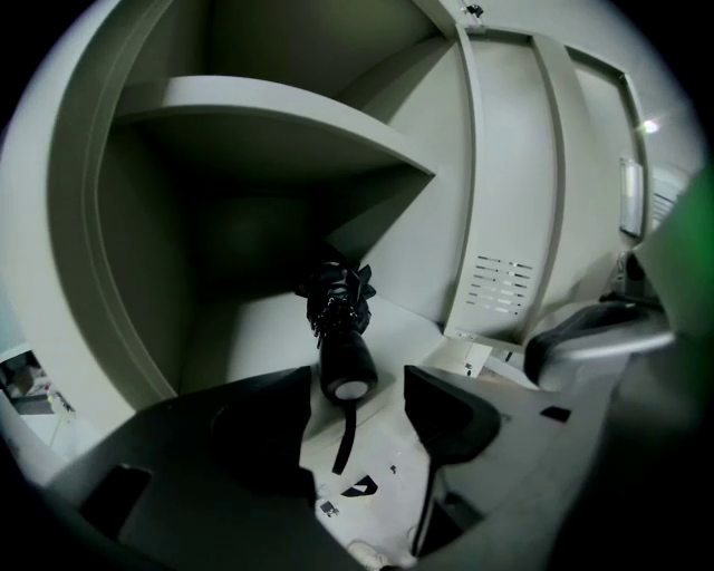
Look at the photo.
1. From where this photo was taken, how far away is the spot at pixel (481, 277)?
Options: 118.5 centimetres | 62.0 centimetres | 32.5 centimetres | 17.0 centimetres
17.0 centimetres
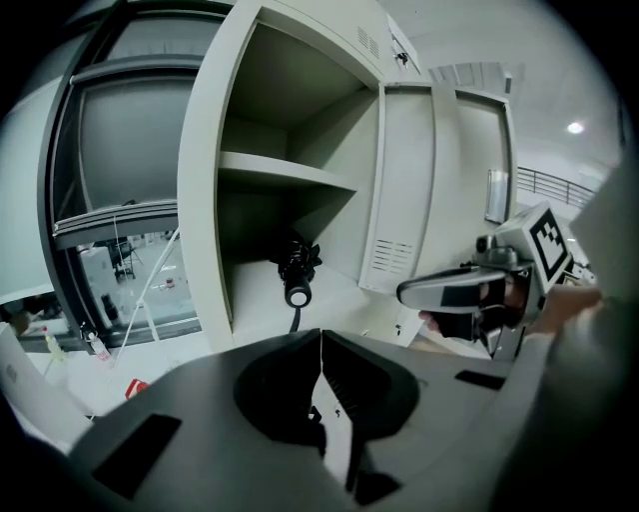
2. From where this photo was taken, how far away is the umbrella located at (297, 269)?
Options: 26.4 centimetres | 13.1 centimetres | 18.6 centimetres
26.4 centimetres
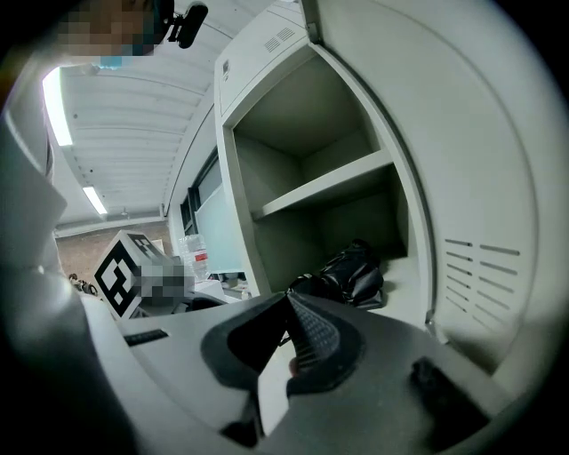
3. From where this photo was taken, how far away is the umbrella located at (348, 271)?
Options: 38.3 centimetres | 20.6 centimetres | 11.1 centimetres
20.6 centimetres
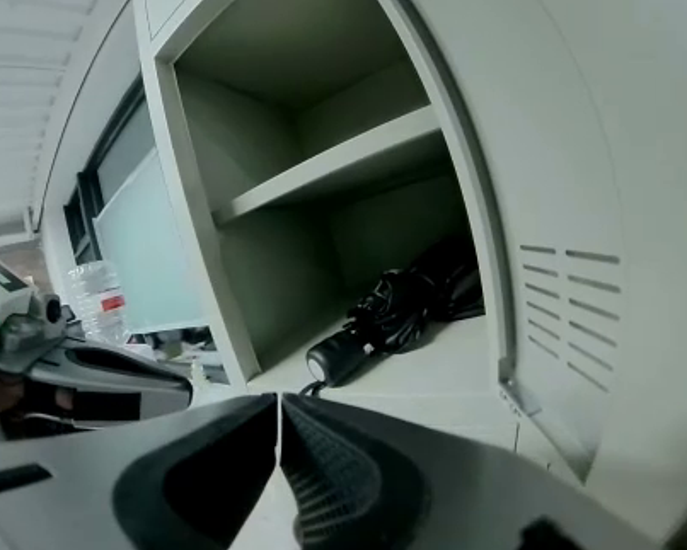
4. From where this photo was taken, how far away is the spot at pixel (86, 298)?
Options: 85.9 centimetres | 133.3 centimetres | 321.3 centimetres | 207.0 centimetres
85.9 centimetres
